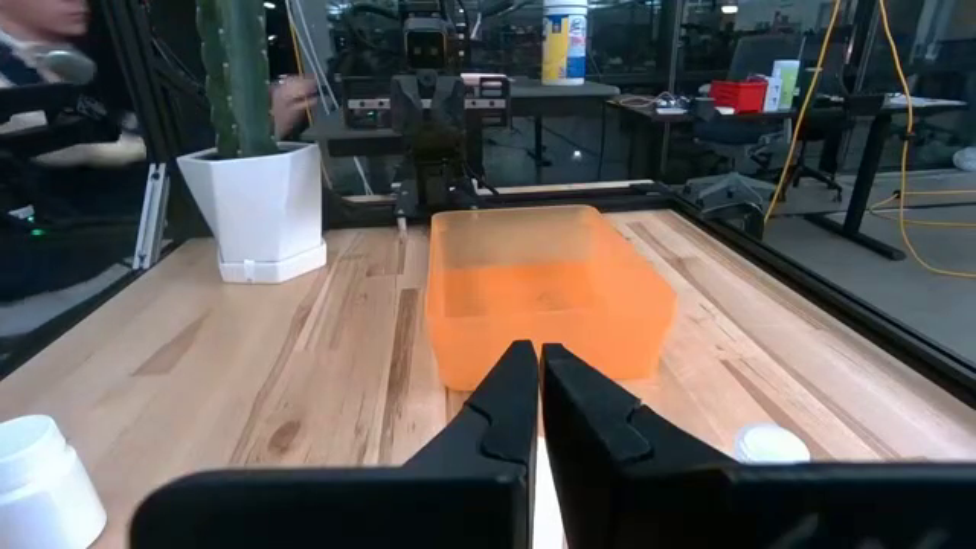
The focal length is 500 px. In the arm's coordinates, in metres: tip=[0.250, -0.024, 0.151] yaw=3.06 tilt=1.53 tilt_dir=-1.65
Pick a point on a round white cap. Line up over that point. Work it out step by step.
Round white cap: at (767, 444)
Where the gripper would land: below the image
Error right in the image ≈ 0.116 m
Error up in the image ≈ 0.091 m
Image right, in the arm's axes = (cos(yaw), sin(yaw)) = (cos(3.06), sin(3.06)) = (-0.997, 0.082)
Image up, in the arm's axes = (-sin(yaw), cos(yaw)) = (-0.082, -0.997)
Move = error right · image right + error up · image up = 0.116 · (-0.997, 0.082) + 0.091 · (-0.082, -0.997) = (-0.123, -0.081) m
New position = tip + move = (0.250, -0.024) + (-0.123, -0.081) = (0.127, -0.105) m
Distance to move = √((-0.123)² + (-0.081)²) = 0.147 m
Already lined up (within 0.02 m)? 0.147 ≥ 0.02, so no
